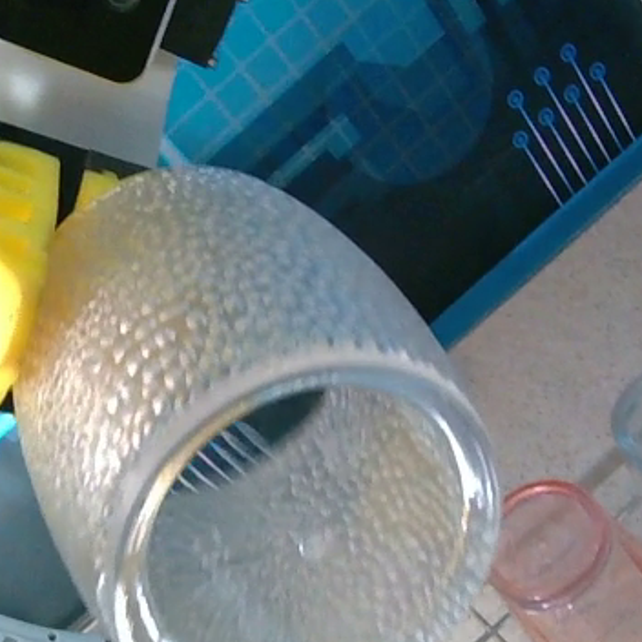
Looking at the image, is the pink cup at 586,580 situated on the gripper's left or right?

right

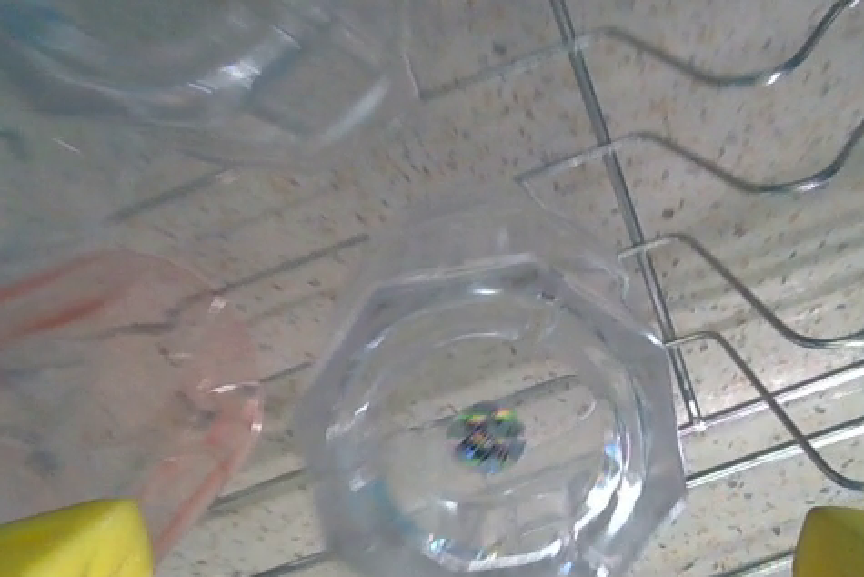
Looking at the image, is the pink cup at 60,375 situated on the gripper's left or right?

left

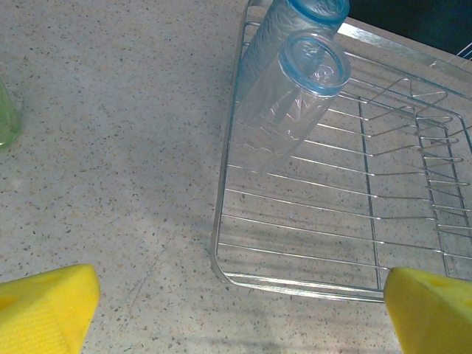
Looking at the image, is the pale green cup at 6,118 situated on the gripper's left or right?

left

